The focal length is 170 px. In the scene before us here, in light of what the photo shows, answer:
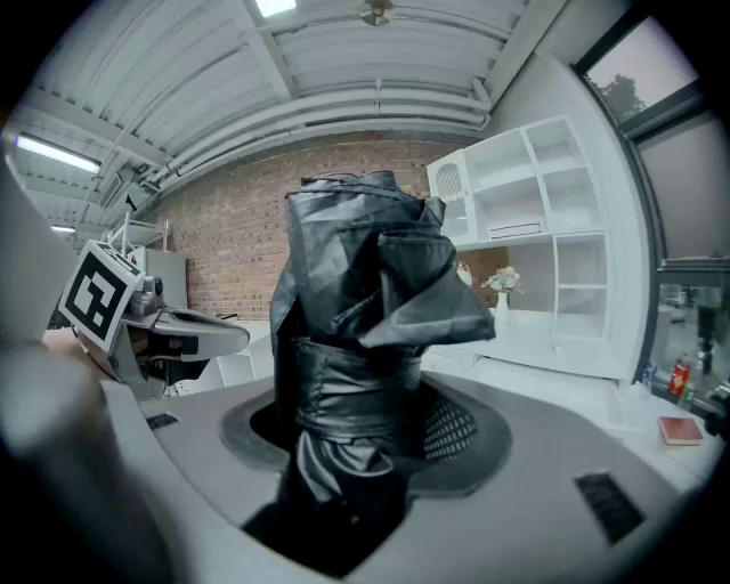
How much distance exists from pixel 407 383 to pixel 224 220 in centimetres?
209.8

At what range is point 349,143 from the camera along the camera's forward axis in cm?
130.4

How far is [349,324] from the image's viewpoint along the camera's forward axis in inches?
2.64

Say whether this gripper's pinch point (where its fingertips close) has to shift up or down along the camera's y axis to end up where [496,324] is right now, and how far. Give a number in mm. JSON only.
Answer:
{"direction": "down", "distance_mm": 158}

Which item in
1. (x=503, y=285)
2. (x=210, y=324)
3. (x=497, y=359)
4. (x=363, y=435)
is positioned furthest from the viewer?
(x=503, y=285)

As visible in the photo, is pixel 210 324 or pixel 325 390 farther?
pixel 210 324

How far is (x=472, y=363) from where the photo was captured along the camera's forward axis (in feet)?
2.092

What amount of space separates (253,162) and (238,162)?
217 millimetres

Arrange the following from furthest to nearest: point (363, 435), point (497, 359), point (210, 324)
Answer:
point (497, 359), point (210, 324), point (363, 435)

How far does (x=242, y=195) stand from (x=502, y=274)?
2251 mm

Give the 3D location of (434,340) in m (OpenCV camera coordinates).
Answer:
(0.025, 0.018, 0.059)

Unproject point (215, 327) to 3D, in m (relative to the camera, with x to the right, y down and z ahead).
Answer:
(-0.144, 0.036, 0.131)

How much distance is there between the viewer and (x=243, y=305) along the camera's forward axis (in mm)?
1445

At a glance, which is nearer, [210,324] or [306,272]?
[306,272]

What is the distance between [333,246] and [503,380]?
0.710m

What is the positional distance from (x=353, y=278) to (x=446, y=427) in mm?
84

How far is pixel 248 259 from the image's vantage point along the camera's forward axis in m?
1.411

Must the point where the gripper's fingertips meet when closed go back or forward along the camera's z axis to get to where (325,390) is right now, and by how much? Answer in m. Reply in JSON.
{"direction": "back", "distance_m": 0.039}

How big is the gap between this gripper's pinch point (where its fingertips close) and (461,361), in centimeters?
76.4

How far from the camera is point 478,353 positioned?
60.9cm

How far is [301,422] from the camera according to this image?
2.80 inches

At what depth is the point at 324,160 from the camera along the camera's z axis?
1.324 metres

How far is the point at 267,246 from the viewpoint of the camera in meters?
1.398

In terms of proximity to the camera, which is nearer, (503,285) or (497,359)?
(497,359)

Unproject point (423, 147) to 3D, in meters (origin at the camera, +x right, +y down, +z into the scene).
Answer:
(0.526, -1.307, 1.279)

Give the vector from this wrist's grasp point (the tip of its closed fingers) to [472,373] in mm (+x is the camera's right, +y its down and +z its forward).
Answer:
(408, 263, 448)

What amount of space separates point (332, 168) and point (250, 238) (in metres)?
0.987
